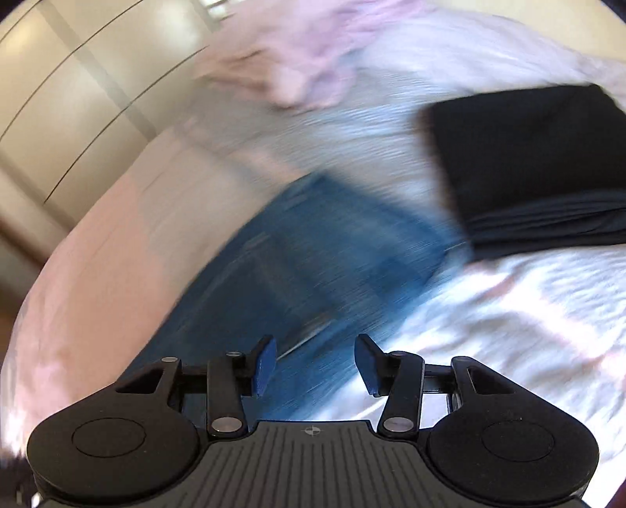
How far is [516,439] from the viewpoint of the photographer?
0.149 ft

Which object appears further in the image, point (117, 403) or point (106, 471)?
point (117, 403)

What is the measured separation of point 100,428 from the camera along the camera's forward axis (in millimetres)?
46

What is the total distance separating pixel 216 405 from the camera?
65 millimetres

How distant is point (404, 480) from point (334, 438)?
1.8 cm

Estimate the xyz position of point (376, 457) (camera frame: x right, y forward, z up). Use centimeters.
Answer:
(1.2, 4.9, -3.7)

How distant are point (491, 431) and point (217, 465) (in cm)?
5.9

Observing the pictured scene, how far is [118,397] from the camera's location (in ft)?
0.194

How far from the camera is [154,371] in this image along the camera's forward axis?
0.077 m

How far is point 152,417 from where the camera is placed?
5.5 centimetres

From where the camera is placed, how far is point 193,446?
0.049 meters

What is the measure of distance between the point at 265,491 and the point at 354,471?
17 millimetres

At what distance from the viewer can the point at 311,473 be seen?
46 mm

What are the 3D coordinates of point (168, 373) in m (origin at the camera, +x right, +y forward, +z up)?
(-0.044, 0.075, -0.030)

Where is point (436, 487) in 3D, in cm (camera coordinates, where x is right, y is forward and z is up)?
(2.2, 4.0, -3.9)

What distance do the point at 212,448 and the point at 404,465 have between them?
3.9 centimetres

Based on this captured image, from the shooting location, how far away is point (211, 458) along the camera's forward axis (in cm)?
4.7
